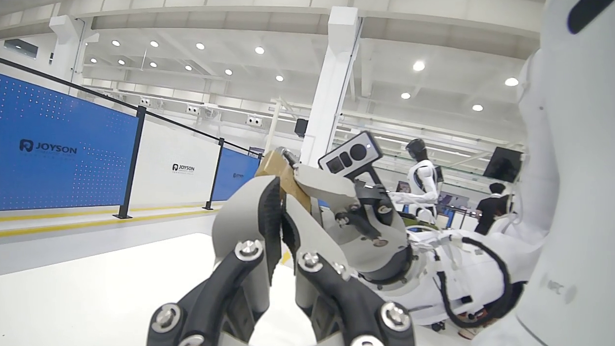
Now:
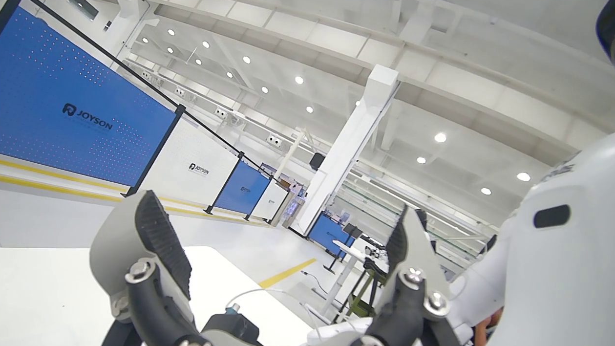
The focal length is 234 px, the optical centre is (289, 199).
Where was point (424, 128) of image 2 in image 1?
[400, 61]
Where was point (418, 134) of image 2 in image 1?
[395, 69]
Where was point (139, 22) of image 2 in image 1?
[80, 43]
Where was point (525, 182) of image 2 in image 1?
[514, 87]
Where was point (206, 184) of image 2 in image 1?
[196, 181]
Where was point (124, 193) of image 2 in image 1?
[117, 214]
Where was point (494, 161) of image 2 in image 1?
[478, 73]
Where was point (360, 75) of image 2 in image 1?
[319, 24]
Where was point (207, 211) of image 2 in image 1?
[207, 207]
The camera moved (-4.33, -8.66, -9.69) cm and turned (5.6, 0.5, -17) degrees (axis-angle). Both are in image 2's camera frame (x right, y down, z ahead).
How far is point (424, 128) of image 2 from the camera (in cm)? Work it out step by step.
Match in image 1: (400, 61)
Lens distortion: small
Corrected for the turn = (400, 61) rotated by (-5.6, -0.5, 17) degrees = (423, 126)
Disparity in y = 126 - 128 = -2 px, too small to triangulate
Depth ≈ 742.5 cm
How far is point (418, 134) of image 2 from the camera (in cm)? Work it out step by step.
Match in image 1: (395, 69)
Lens distortion: small
Corrected for the turn = (395, 69) rotated by (-5.6, -0.5, 17) degrees = (417, 132)
Disparity in y = 132 - 134 = -2 px, too small to triangulate
Depth ≈ 774.0 cm
